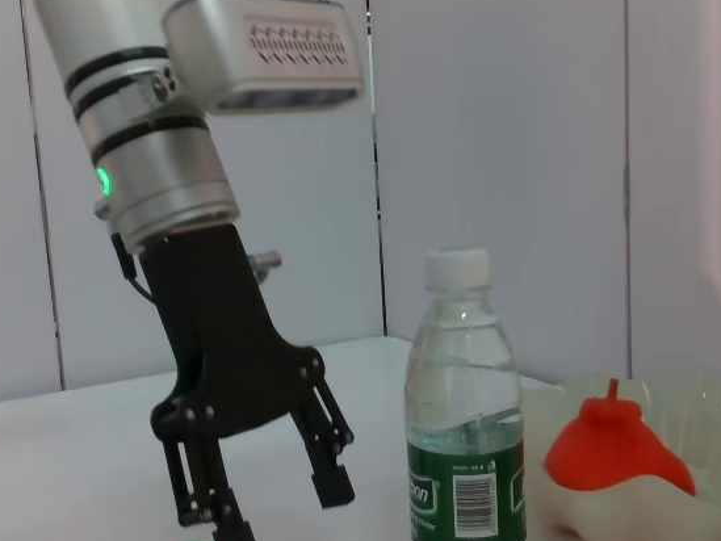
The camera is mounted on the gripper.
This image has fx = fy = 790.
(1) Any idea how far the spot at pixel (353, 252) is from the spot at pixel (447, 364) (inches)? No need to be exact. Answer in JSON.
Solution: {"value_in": 25}
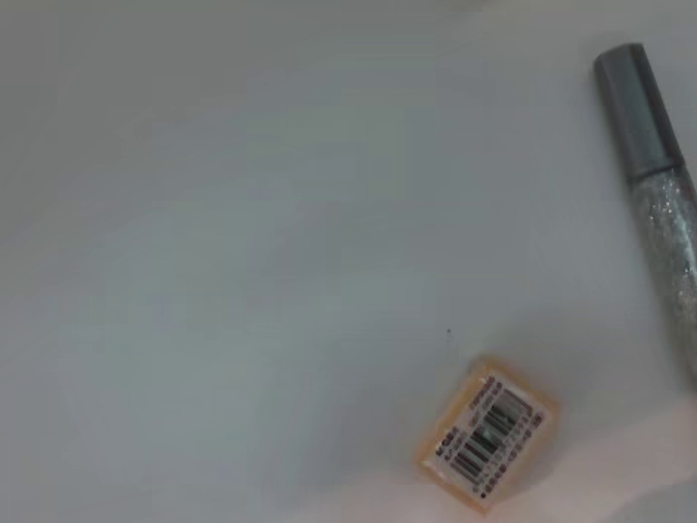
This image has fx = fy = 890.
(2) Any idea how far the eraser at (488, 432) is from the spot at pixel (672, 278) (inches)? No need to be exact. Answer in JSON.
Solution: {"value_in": 2}
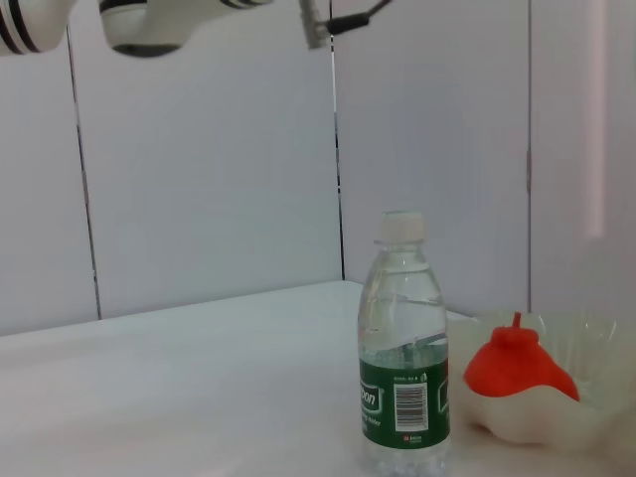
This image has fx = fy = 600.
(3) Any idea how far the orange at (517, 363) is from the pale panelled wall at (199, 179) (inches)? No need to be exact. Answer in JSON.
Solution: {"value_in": 23}
